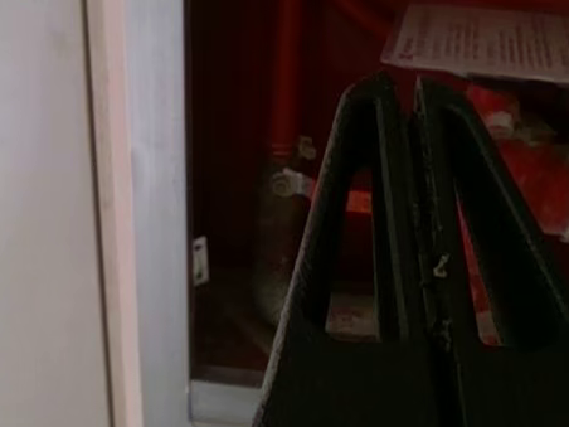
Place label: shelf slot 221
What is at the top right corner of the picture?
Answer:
It is a pale sheet with lines of printed text on it.
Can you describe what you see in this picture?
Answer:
My dark gripper fingers are in front of a dim, red-lined recess with a pale metal frame, and inside it are a vertical red pipe and a printed sheet.
ok so the point at x=534, y=48 and the point at x=150, y=422, which one is further away from the camera in this shot
Return JSON.
Answer:
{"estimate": "point at x=150, y=422"}
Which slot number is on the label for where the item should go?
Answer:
Slot 221
